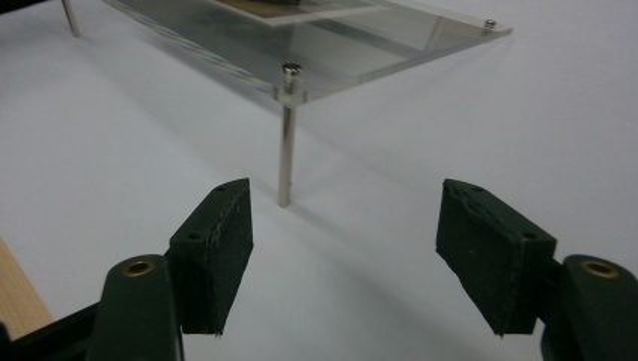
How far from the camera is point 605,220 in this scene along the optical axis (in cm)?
15.0

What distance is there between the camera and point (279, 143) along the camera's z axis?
0.639 feet

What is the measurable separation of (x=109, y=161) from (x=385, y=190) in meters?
0.16

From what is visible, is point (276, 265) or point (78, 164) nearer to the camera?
point (276, 265)

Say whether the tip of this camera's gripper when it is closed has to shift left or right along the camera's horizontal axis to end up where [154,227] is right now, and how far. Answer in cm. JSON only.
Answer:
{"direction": "left", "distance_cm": 8.9}

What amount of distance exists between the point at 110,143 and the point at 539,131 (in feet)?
0.85

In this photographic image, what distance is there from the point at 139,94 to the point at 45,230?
118 mm

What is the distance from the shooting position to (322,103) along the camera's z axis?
0.22 meters

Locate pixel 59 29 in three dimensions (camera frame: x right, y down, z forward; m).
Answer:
(-0.258, -0.151, 0.324)

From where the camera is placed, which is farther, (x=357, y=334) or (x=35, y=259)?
(x=35, y=259)

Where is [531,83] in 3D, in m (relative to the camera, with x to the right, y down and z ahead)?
(0.147, -0.067, 0.224)

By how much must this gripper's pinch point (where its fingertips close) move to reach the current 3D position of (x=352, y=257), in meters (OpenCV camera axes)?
(0.006, 0.027, 0.031)

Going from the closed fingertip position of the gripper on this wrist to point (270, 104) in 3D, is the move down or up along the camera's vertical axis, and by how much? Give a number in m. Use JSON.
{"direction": "up", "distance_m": 0.058}

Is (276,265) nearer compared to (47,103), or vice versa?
(276,265)

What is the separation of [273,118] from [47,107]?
0.547 feet

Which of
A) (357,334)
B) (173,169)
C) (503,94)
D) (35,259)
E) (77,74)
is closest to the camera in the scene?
(357,334)

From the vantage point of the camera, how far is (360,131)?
199 millimetres

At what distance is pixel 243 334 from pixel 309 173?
8.5 centimetres

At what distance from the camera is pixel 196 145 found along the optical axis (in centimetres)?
19.7

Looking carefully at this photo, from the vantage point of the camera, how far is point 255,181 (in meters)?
0.18

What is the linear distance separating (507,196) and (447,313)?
0.234 feet

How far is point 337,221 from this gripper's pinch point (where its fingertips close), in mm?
45

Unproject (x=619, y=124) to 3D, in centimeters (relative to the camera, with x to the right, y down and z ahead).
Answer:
(17.8, -3.3, 19.2)

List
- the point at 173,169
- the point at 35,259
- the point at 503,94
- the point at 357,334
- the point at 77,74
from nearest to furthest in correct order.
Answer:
1. the point at 357,334
2. the point at 35,259
3. the point at 173,169
4. the point at 503,94
5. the point at 77,74

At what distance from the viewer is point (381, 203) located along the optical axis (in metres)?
0.16

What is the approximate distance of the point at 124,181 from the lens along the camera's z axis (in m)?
0.18

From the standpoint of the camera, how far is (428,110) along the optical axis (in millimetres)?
209
